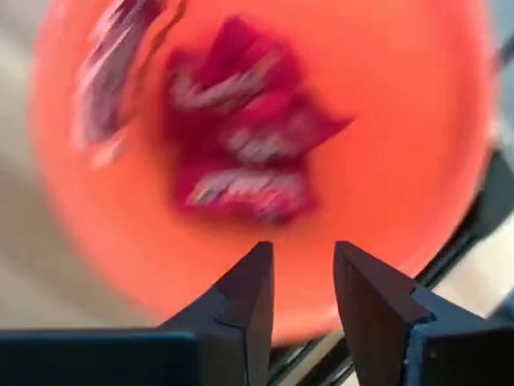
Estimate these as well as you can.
Considering only the image's vertical axis, the way the orange bucket at x=394, y=54 lies from the red packet at x=223, y=189 is up.
To place the orange bucket at x=394, y=54 at the red packet at x=223, y=189, the robot would have to move it horizontally to the left in the image.
